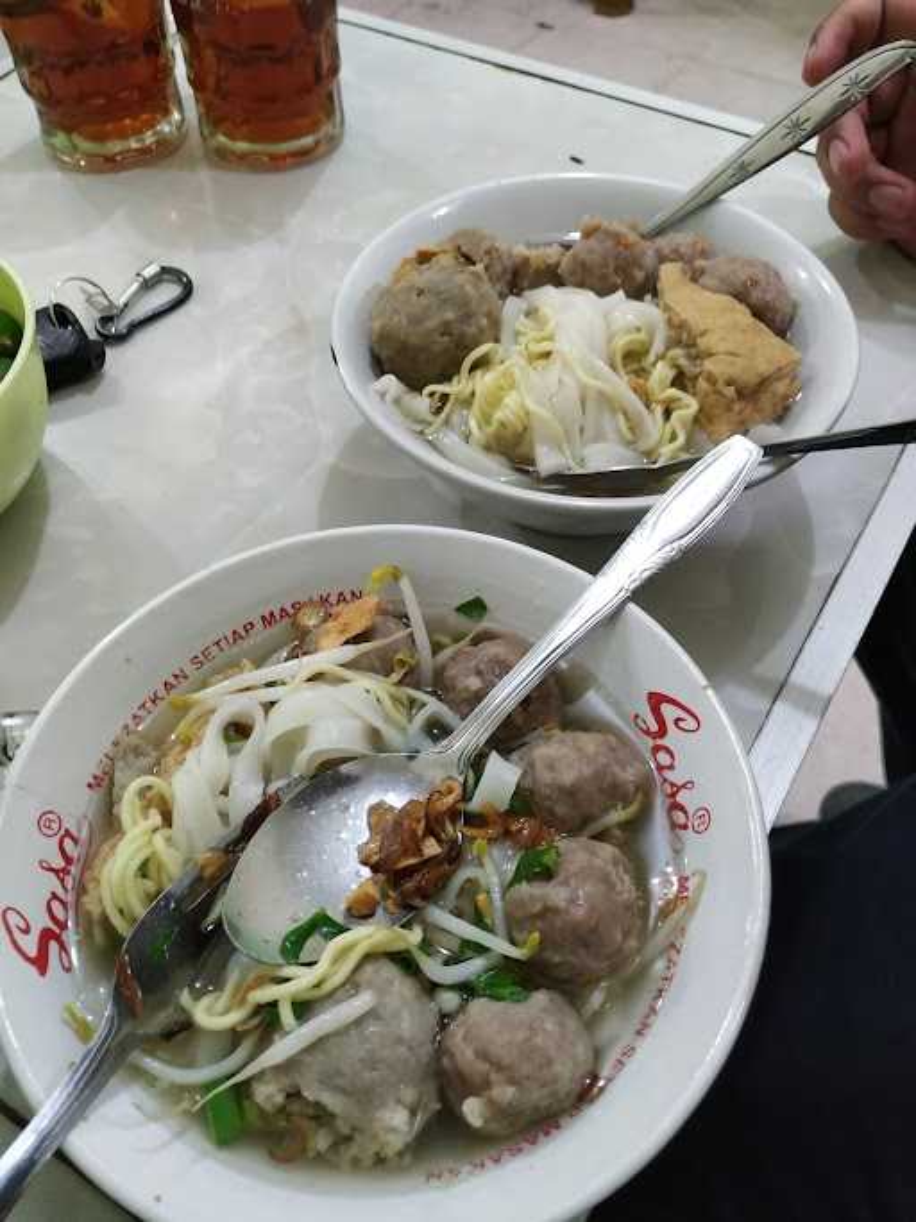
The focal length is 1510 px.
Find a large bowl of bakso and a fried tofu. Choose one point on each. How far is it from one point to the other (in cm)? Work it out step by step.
Large bowl of bakso: pixel (584, 339), depth ≈ 51.2 cm
Fried tofu: pixel (729, 356), depth ≈ 49.4 cm
Difference in the image plane ≈ 4.7 cm
Depth difference = 51.2 - 49.4 = 1.8 cm
Straight-line distance = √(difference in the image plane² + depth difference²) = √(4.7² + 1.8²) = 5.0 cm
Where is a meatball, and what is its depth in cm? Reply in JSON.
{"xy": [365, 1069], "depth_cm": 35.4}
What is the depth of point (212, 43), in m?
0.615
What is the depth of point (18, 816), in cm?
37.4
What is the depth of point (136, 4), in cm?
61.7
